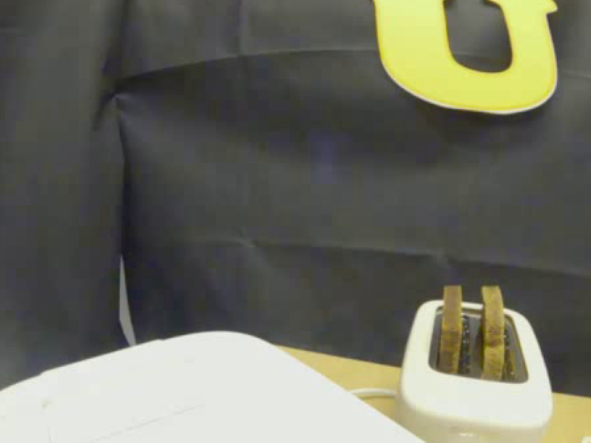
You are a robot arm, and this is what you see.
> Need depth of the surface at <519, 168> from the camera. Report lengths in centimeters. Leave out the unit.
60.3
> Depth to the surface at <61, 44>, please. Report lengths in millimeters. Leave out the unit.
718
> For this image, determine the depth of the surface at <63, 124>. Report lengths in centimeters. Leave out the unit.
74.8
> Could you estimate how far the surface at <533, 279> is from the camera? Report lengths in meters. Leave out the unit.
0.622
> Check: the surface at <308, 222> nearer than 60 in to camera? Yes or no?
yes
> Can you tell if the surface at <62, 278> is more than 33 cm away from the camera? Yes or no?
yes
